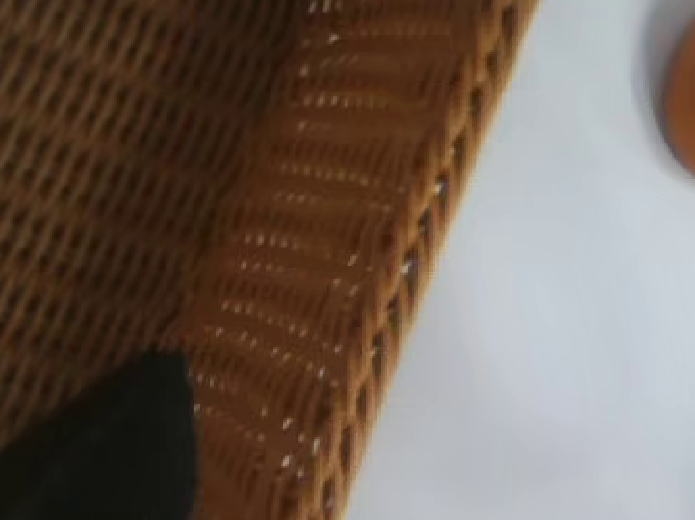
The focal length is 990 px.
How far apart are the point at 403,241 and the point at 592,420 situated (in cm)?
20.1

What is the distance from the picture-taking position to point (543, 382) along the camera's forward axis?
15.84 inches

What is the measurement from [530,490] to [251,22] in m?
0.22

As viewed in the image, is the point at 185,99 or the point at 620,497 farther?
the point at 620,497

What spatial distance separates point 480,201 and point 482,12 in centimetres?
12.8

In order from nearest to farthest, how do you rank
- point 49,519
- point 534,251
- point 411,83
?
point 49,519 < point 411,83 < point 534,251

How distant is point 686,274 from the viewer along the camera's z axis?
0.43 meters

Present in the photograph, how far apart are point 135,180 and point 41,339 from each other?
0.05 meters

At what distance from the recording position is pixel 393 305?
25.3 centimetres

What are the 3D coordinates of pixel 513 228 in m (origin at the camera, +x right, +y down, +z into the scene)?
(0.065, -0.012, 0.385)

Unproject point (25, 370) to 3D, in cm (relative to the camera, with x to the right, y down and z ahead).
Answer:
(-9.0, 3.1, 29.9)

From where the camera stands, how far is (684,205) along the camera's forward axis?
0.42m

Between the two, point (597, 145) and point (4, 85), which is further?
point (597, 145)

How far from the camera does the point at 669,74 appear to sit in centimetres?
41.0

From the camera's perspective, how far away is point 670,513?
17.51 inches

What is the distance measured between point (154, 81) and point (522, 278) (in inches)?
6.53

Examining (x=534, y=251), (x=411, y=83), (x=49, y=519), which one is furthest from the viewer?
(x=534, y=251)

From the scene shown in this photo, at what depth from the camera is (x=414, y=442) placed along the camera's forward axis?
0.38 m

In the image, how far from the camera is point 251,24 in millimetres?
311

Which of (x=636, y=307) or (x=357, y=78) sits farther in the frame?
(x=636, y=307)

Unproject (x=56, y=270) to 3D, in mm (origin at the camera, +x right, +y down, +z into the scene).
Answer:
(-83, 3, 299)

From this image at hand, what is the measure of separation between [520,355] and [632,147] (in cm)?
10.0

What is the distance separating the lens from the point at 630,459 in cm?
42.9
